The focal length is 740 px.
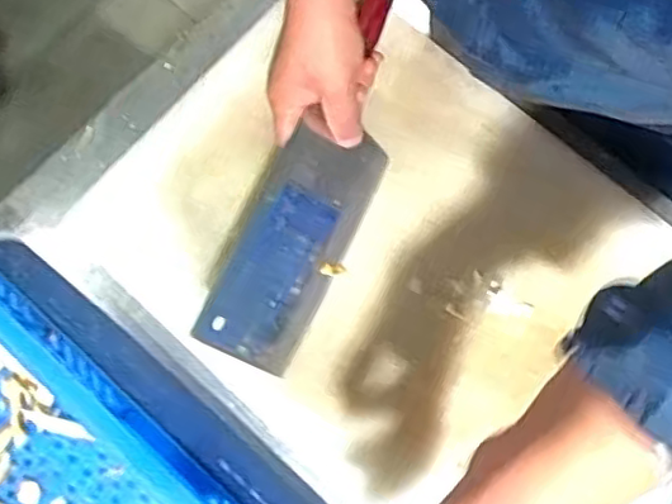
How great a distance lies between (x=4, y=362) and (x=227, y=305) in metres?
0.20

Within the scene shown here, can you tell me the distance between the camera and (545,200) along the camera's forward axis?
56.1 cm

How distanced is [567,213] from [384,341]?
0.17 meters

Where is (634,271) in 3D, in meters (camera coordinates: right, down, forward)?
(0.224, 0.014, 0.538)

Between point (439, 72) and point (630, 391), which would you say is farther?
point (439, 72)

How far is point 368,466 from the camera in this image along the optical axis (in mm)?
544

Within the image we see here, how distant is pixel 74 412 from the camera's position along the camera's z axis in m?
0.58

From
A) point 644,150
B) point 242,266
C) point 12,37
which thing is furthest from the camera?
point 12,37

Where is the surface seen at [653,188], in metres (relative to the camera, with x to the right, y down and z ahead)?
(0.257, -0.052, 0.573)

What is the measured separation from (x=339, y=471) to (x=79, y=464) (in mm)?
196

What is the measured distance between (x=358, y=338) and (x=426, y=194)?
12.6 centimetres

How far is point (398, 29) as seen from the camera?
1.943 ft

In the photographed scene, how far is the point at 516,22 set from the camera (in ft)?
0.91

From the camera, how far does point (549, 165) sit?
56.6 centimetres

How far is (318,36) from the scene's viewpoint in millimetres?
482

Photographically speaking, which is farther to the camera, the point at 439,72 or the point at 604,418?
the point at 439,72

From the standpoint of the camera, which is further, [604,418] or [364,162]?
[364,162]

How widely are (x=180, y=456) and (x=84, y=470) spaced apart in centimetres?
7.0

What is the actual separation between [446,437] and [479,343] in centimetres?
7.2

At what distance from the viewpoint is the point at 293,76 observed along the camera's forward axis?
0.50 m

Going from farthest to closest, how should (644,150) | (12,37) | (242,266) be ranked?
(12,37) → (644,150) → (242,266)

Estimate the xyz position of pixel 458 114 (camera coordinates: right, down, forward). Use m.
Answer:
(0.101, -0.113, 0.588)

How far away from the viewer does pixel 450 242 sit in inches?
22.39
